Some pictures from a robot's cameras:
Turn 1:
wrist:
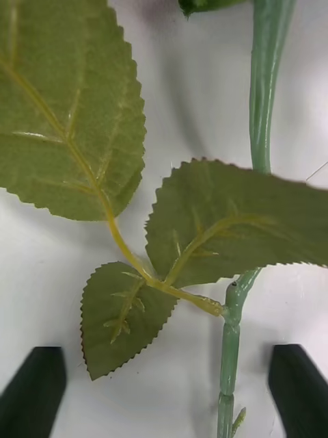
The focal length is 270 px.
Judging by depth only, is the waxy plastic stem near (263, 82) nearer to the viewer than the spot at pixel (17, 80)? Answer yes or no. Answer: No.
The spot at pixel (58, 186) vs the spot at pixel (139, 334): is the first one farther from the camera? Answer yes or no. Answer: No.
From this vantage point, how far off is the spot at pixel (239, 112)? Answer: 8.4 cm.
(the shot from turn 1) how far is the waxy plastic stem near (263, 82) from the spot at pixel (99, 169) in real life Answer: 5.9 cm.
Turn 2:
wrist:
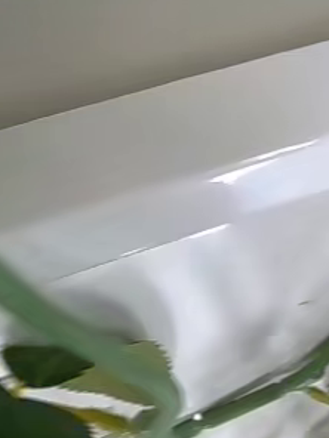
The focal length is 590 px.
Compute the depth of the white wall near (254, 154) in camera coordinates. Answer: 8.7 cm.
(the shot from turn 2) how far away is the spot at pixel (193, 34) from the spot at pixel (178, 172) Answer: 3.9 cm.
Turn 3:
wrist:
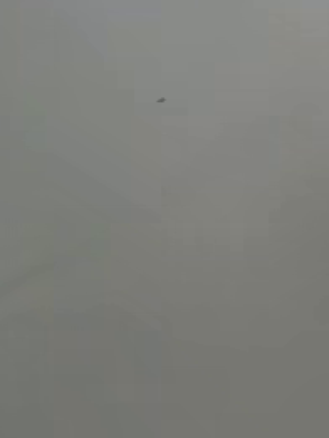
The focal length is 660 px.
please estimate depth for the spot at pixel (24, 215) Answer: 37.6 cm.
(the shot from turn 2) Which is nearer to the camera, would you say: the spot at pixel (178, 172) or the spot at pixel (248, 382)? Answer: The spot at pixel (178, 172).
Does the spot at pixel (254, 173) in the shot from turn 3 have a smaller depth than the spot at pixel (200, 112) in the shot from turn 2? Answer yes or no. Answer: No.
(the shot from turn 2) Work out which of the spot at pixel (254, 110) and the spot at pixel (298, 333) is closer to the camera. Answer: The spot at pixel (254, 110).
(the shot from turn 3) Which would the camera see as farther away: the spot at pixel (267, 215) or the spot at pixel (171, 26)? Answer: The spot at pixel (171, 26).
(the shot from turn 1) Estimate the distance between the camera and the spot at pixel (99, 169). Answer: 6.2 cm.
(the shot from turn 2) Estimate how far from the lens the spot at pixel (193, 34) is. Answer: 11.1 cm.
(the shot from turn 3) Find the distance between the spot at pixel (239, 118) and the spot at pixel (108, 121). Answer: 7.9 cm.
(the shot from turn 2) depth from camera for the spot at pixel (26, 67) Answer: 10.3 cm.
